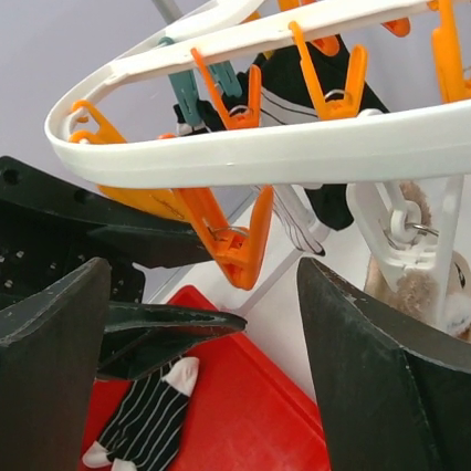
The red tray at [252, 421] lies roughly 0.436 m from the fingertips.
